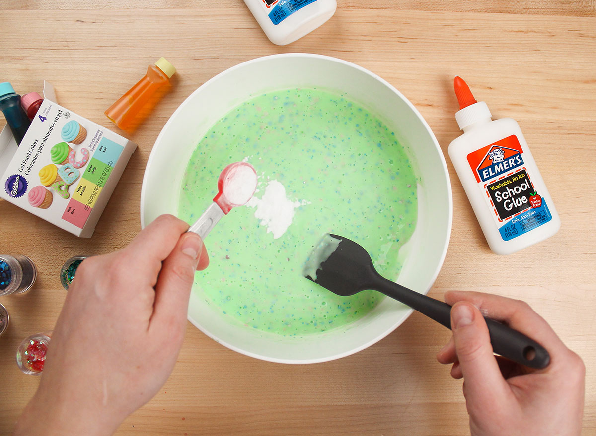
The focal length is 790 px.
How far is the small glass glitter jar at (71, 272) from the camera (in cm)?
57.0
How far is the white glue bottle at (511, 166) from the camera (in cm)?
56.1
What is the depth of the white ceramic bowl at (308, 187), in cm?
55.7
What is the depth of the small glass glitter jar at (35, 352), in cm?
57.4
